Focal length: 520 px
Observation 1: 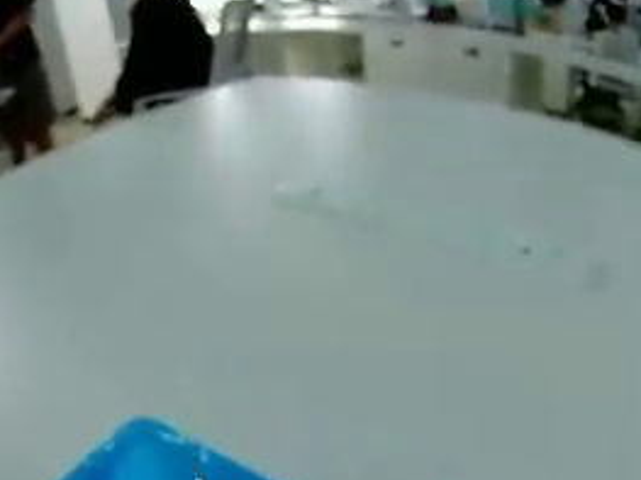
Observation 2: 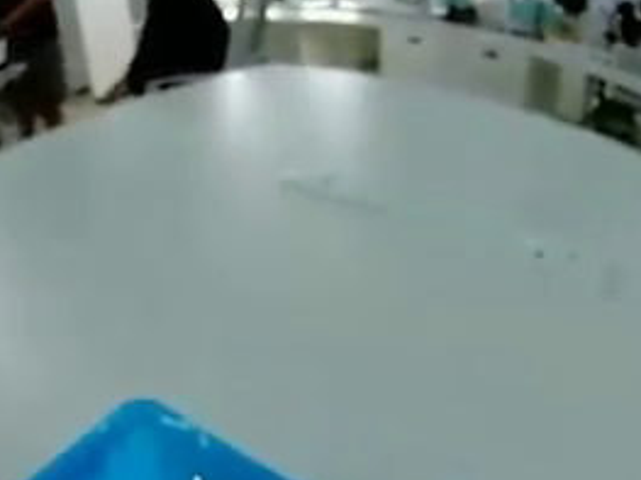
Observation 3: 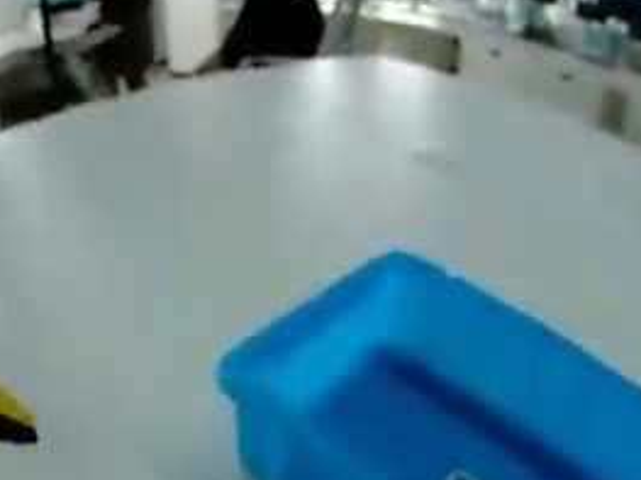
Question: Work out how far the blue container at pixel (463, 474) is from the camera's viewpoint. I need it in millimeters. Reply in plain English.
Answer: The distance between the lens and the blue container at pixel (463, 474) is 199 millimetres.

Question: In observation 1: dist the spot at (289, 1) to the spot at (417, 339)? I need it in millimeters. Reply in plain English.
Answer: The distance separating the spot at (289, 1) and the spot at (417, 339) is roughly 5157 millimetres.

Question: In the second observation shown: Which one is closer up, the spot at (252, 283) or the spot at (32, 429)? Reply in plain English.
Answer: Of the two, the spot at (252, 283) and the spot at (32, 429), the one nearest the camera is the spot at (32, 429).

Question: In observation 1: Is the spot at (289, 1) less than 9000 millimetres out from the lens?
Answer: Yes

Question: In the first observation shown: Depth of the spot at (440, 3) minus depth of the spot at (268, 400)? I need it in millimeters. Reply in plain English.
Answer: Along the optical axis, the spot at (440, 3) lies beyond the spot at (268, 400) by 4245 millimetres.

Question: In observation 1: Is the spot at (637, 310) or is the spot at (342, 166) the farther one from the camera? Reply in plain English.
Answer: Between the spot at (637, 310) and the spot at (342, 166), the one lying at greater depth is the spot at (342, 166).

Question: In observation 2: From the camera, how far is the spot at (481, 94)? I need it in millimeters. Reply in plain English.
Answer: The spot at (481, 94) sits 2324 millimetres from the camera.

